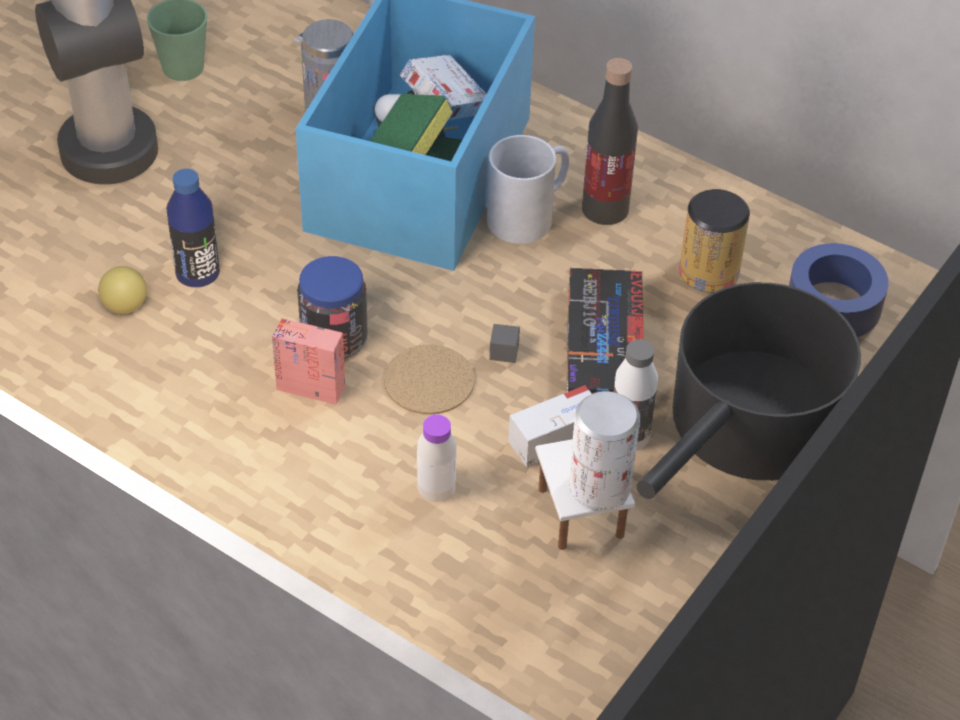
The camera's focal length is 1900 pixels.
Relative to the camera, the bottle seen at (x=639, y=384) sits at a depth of 6.8 ft.
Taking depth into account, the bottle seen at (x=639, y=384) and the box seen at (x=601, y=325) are 0.6 ft apart.
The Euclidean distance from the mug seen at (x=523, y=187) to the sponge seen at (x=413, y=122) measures 0.5 ft.
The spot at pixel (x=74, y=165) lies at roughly 7.9 ft from the camera.
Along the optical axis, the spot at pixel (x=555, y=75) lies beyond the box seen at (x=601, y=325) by 2.5 ft.
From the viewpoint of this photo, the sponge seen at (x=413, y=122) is 7.6 ft away.
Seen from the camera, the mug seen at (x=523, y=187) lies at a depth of 7.5 ft.
